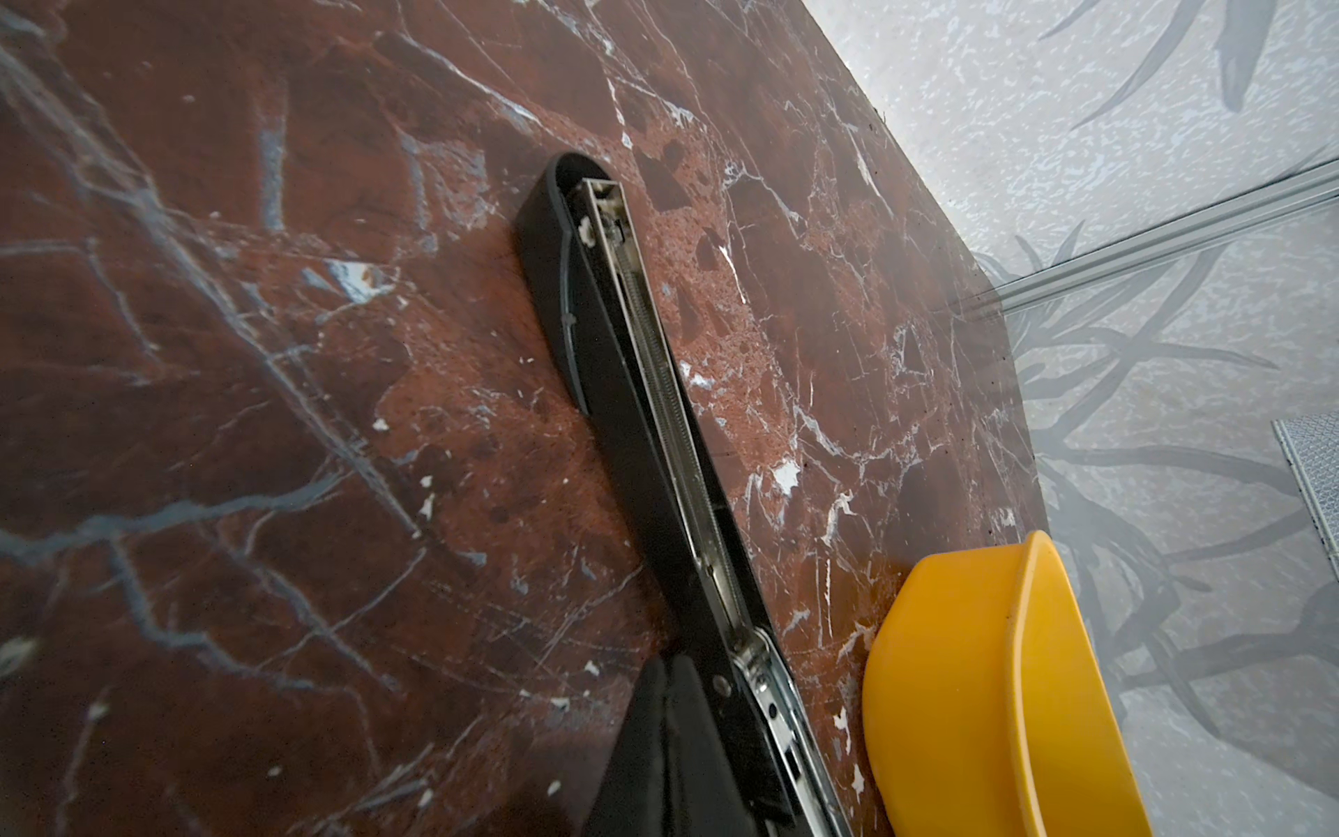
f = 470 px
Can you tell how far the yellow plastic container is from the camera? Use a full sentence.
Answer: The distance from the camera to the yellow plastic container is 16.9 cm.
